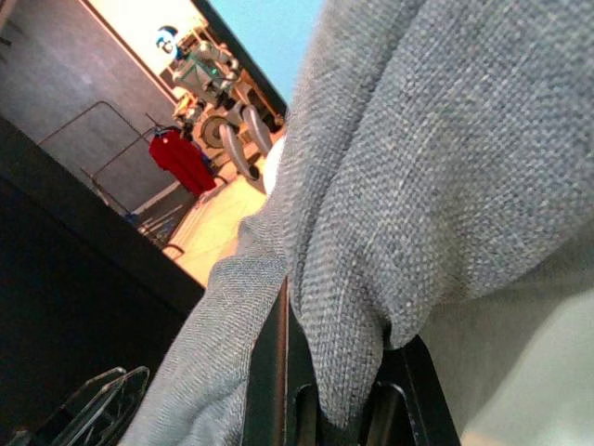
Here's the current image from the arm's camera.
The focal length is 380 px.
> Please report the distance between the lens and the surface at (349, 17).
The depth is 6.0 cm.
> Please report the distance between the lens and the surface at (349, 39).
The depth is 6.0 cm.
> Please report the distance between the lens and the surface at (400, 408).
The depth is 6.5 cm.
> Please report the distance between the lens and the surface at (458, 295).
The depth is 6.8 cm.
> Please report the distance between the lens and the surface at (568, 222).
The depth is 5.8 cm.
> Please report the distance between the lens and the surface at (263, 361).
The depth is 6.8 cm.
